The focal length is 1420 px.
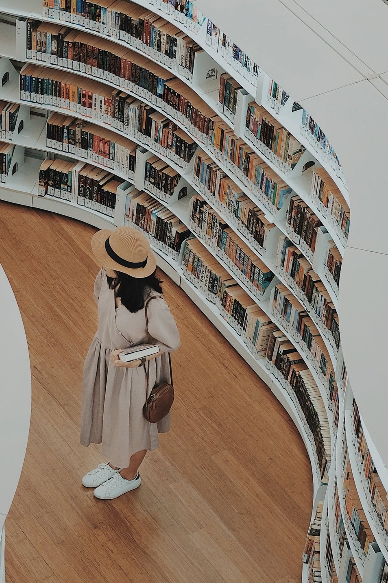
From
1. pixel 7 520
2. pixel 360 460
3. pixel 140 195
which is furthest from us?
pixel 140 195

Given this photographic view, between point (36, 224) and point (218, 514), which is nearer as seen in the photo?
point (218, 514)

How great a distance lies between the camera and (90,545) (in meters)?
6.82

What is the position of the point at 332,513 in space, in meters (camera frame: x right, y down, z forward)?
(0.59, 0.96, 6.17)

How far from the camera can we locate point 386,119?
6.45 metres

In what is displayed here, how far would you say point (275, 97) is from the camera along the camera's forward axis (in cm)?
677

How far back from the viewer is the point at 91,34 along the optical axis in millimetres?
7783

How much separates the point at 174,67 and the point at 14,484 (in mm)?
3172

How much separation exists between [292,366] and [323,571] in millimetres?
1279

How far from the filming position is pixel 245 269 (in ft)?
24.5

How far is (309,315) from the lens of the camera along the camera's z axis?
7010mm

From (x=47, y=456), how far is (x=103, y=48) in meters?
2.25

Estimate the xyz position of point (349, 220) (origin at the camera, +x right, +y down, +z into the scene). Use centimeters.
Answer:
(67, -30, 609)

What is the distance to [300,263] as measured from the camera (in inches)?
277

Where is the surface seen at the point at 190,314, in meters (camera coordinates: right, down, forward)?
(-0.02, 0.13, 7.93)

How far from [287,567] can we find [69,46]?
304 centimetres

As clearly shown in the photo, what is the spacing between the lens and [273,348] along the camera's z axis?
24.6 feet

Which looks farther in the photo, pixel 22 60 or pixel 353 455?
pixel 22 60

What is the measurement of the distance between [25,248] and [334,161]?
2.43m

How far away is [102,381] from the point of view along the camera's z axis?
21.3 ft

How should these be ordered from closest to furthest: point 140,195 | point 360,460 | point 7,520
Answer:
point 360,460 < point 7,520 < point 140,195

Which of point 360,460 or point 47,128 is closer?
point 360,460

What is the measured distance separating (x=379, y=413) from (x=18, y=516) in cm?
232
